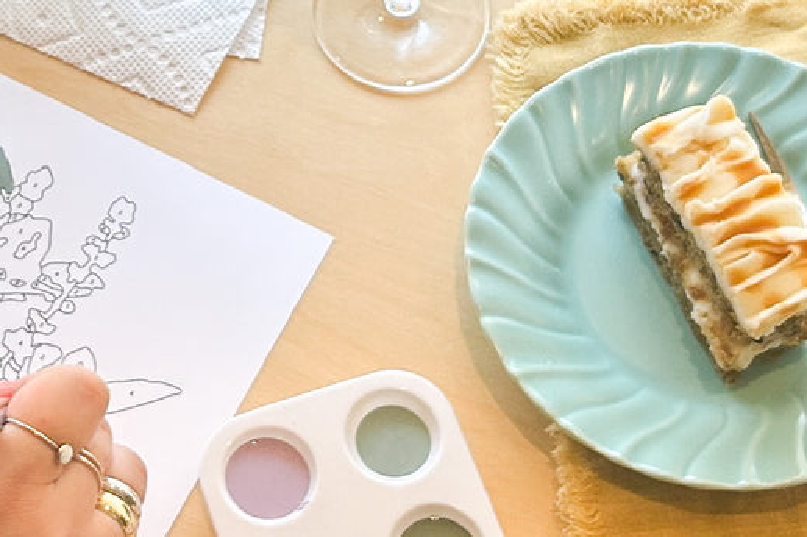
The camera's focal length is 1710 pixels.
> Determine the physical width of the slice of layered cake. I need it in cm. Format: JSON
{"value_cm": 6.2}
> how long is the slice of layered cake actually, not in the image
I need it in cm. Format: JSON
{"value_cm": 10.6}
